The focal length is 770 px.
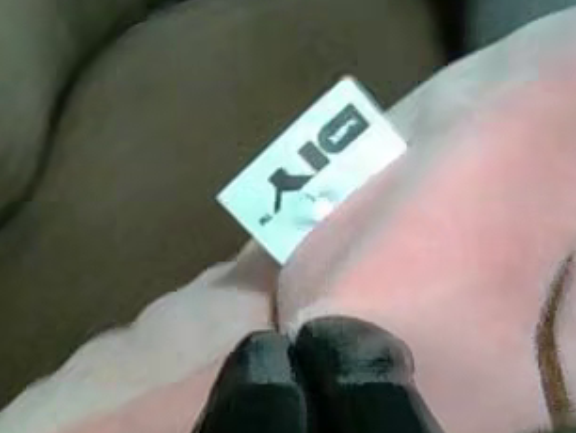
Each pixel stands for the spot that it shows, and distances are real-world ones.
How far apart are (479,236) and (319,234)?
0.030 meters

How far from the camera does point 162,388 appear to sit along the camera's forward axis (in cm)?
14.4

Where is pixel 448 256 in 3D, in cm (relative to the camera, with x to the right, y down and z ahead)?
(2.7, 0.7, 13.1)

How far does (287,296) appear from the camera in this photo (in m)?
0.140

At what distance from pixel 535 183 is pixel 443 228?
0.019 metres

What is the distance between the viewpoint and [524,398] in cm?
12.7

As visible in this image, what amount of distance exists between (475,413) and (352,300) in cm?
2.7

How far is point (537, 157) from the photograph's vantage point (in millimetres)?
139

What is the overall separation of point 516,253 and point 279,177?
1.90 inches

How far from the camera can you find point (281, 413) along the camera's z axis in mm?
72

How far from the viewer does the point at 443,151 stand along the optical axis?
14.3 cm

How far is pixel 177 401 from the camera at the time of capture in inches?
5.51

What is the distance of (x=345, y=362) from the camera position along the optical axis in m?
0.084

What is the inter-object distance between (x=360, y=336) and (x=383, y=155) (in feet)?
0.207

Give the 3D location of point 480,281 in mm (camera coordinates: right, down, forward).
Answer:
(32, 11, 130)

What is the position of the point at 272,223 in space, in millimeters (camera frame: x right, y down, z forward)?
(-3, 2, 154)

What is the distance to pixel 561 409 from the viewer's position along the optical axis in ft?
0.420

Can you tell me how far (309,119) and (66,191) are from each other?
39.5 centimetres
